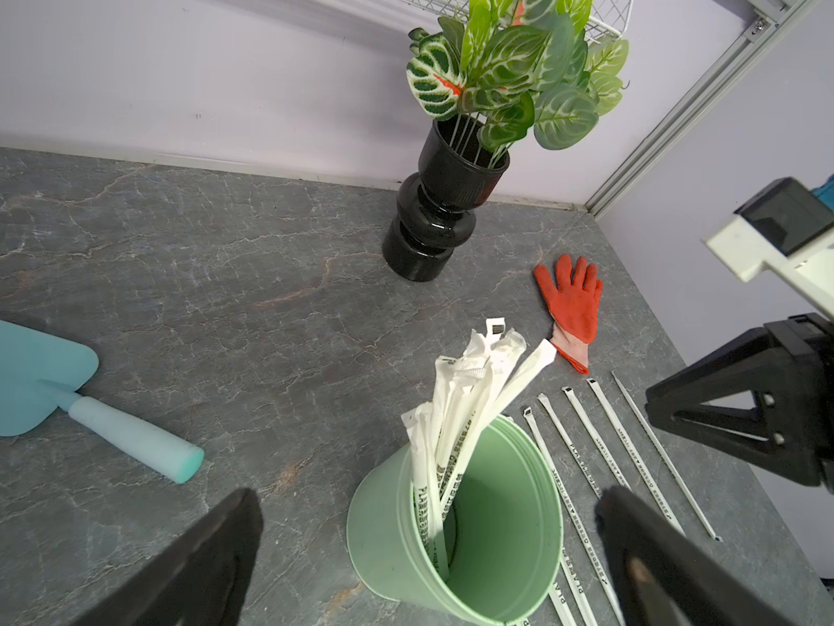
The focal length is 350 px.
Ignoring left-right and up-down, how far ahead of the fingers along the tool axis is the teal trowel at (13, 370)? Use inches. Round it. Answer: That'd be 6 in.
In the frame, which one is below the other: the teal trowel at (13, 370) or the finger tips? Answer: In the frame, the finger tips are below the teal trowel at (13, 370).
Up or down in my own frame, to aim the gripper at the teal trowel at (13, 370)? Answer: To aim directly at the teal trowel at (13, 370), the end effector must shift, in its own frame, down.
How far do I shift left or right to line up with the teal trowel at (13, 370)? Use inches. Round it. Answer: About 12 in left, I think.
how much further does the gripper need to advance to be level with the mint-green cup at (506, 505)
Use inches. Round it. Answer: 4 in ahead.
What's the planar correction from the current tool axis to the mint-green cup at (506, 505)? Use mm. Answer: The gripper should go 61 mm right and 145 mm down.
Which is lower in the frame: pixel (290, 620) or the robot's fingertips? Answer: Pixel (290, 620) is lower in the frame.
